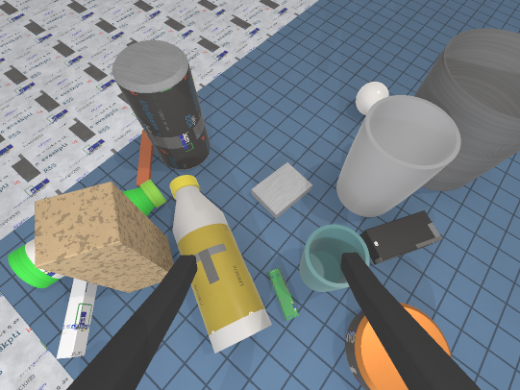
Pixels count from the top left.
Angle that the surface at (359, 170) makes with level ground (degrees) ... 88
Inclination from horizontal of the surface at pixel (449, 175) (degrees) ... 88
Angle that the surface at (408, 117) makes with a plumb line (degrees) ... 1
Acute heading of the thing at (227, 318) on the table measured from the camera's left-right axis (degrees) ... 66
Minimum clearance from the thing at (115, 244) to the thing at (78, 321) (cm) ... 3
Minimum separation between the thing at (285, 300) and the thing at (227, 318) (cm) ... 2
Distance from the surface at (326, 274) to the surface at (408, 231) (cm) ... 10
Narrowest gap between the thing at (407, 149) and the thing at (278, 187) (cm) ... 3
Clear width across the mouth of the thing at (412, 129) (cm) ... 8
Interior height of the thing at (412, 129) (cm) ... 10
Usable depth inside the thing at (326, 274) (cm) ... 6
